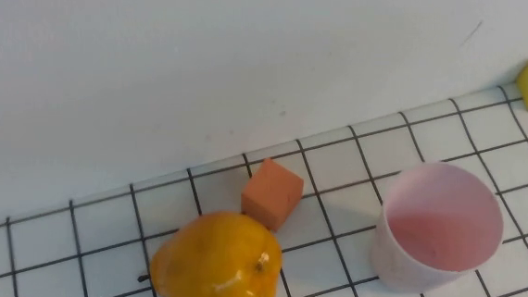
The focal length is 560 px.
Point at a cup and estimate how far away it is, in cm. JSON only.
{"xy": [439, 227], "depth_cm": 46.3}
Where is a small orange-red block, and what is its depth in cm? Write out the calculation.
Location: (272, 192)
Edges: (249, 180), (293, 208)
Size in the image = sqrt((293 - 249)^2 + (208 - 180)^2) = 52 px
Real size ≈ 4.4 cm
Distance = focal length * real size / size in the image = 560 * 4.4 / 52 = 47.4 cm
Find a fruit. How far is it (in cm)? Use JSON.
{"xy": [217, 269], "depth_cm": 37.6}
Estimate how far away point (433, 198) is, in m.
0.438
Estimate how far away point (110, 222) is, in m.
0.476
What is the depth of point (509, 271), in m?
0.466
